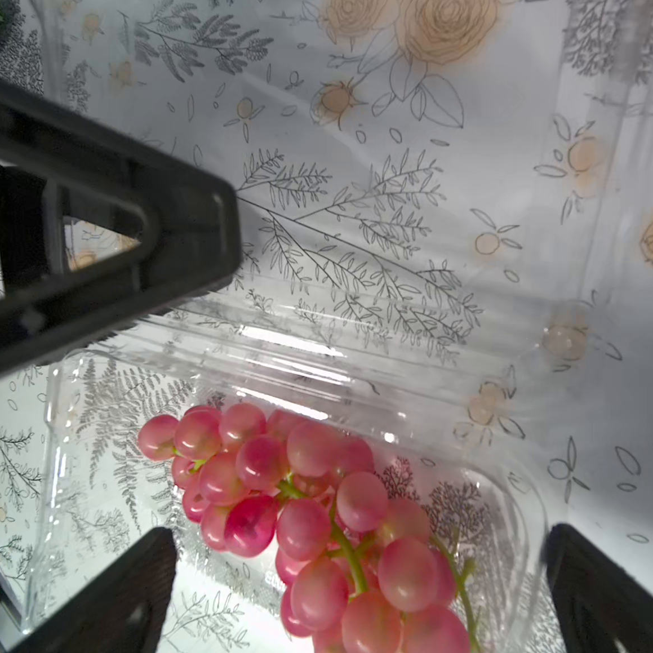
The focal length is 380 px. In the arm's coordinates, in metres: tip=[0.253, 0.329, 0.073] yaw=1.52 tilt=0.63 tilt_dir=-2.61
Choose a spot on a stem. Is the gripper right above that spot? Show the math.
Stem: pixel (469, 569)
Going straight down, the gripper lands at: (414, 475)
Error right in the picture ≈ 0.021 m
Error up in the picture ≈ -0.031 m
Picture right, in the arm's axes = (cos(yaw), sin(yaw)) = (cos(1.52), sin(1.52)) = (0.051, 0.999)
Picture up, in the arm's axes = (-sin(yaw), cos(yaw)) = (-0.999, 0.051)
Move = error right × picture right + error up × picture up = 0.021 × (0.051, 0.999) + (-0.031) × (-0.999, 0.051) = (0.032, 0.019) m
Target = tip + move = (0.253, 0.329) + (0.032, 0.019) = (0.285, 0.348) m
Distance to move = √(0.032² + 0.019²) = 0.037 m
Lined up (within 0.02 m)? 0.037 ≥ 0.02, so no
